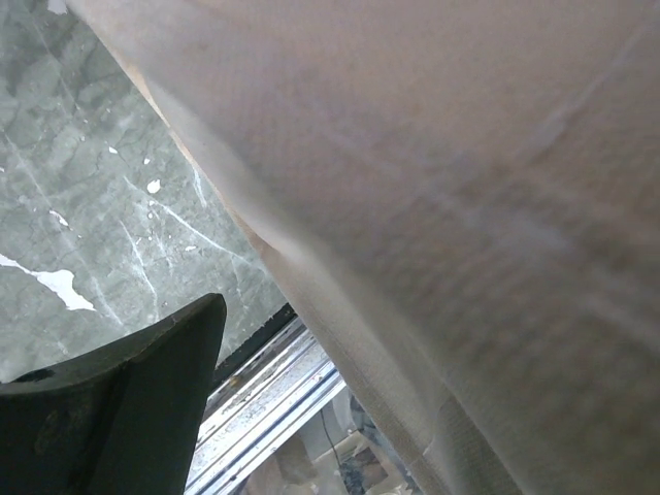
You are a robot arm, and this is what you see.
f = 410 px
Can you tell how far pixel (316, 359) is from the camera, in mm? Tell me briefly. Approximately 361 millimetres.
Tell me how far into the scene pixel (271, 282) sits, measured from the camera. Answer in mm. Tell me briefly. Maybe 305 millimetres.
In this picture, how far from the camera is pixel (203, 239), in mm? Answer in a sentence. The depth is 267 millimetres.
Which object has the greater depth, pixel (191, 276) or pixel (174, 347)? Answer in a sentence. Pixel (191, 276) is farther.
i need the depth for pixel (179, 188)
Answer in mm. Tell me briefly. Somewhere near 245 millimetres.
